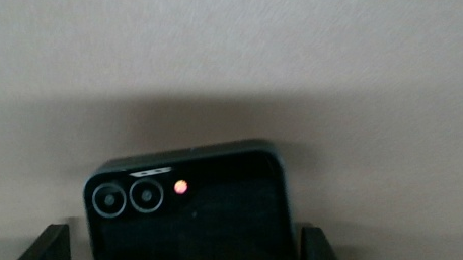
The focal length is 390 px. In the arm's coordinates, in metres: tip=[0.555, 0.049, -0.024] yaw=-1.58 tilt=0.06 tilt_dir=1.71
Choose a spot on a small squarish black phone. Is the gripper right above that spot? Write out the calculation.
Small squarish black phone: pixel (187, 235)
Spot straight below the gripper: (186, 235)
Error right in the picture ≈ 0.005 m
Error up in the picture ≈ 0.014 m
Picture right, in the arm's axes = (cos(yaw), sin(yaw)) = (cos(-1.58), sin(-1.58)) = (-0.009, -1.000)
Picture up, in the arm's axes = (-sin(yaw), cos(yaw)) = (1.000, -0.009)
Move = error right * picture right + error up * picture up = 0.005 * (-0.009, -1.000) + 0.014 * (1.000, -0.009) = (0.014, -0.005) m
New position = tip + move = (0.555, 0.049) + (0.014, -0.005) = (0.569, 0.044) m
Distance to move = sqrt(0.014^2 + (-0.005)^2) = 0.015 m
Lined up (within 0.02 m)? 0.015 < 0.02, so yes
